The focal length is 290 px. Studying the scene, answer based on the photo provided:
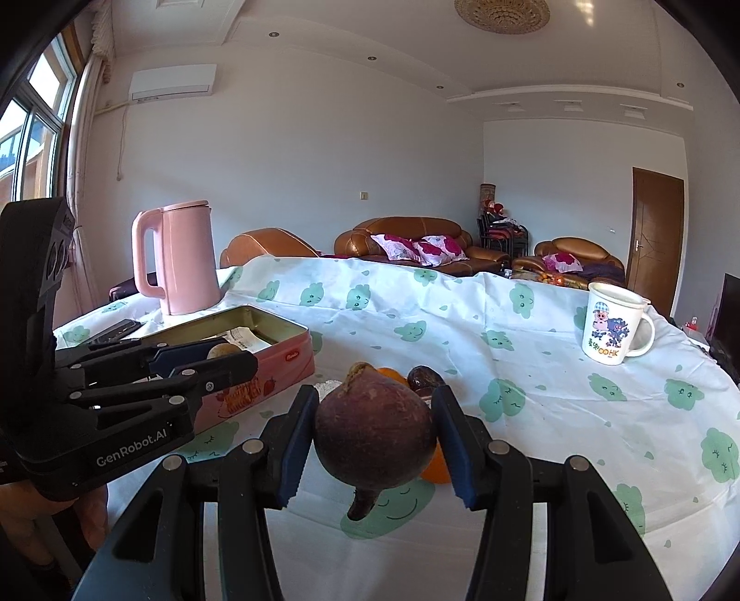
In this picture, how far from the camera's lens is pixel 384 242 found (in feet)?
8.842

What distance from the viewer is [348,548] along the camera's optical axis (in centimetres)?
12.0

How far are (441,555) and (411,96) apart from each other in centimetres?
421.2

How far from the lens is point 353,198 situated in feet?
9.545

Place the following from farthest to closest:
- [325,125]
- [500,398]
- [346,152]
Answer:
[346,152], [325,125], [500,398]

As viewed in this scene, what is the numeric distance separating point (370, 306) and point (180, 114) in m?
2.639

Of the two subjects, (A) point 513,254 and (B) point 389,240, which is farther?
(A) point 513,254

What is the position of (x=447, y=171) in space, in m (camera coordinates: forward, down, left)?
(3.669, -2.162, -1.083)

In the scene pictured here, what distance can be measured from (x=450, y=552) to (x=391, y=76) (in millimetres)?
4097

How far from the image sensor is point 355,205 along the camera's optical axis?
2.954 meters

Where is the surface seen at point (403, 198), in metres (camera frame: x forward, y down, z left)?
(3.319, -1.508, -0.380)

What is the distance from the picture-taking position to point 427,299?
0.473 meters

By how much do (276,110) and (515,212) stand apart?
147.67 inches

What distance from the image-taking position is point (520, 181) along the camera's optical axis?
3.754 metres

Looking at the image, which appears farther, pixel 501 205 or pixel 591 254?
pixel 501 205

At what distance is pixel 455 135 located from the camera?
3.575 metres

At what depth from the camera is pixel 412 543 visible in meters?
0.123
